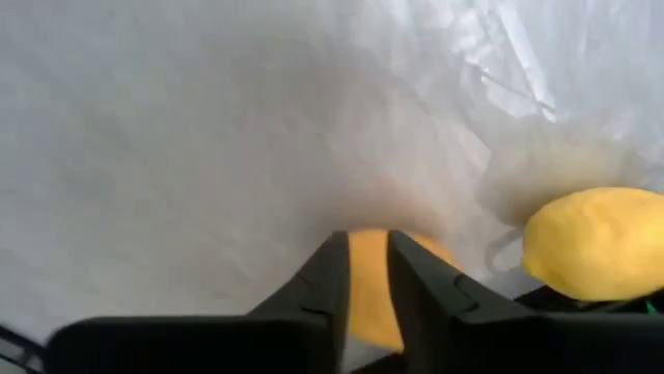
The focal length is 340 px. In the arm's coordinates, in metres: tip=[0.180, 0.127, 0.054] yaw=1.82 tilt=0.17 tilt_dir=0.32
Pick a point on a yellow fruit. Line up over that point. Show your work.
Yellow fruit: at (593, 235)
Where the gripper would land: (354, 157)
Offset right in the picture ≈ 0.101 m
Offset up in the picture ≈ -0.018 m
Picture right, in the arm's axes = (cos(yaw), sin(yaw)) = (cos(1.82), sin(1.82)) = (-0.247, 0.969)
Picture up, in the arm's axes = (-sin(yaw), cos(yaw)) = (-0.969, -0.247)
Move = offset right × picture right + offset up × picture up = 0.101 × (-0.247, 0.969) + (-0.018) × (-0.969, -0.247) = (-0.008, 0.102) m
Target = tip + move = (0.180, 0.127) + (-0.008, 0.102) = (0.172, 0.229) m
Length of the move = √((-0.008)² + 0.102²) = 0.102 m
Lined up to begin with (within 0.02 m)? 0.102 ≥ 0.02, so no
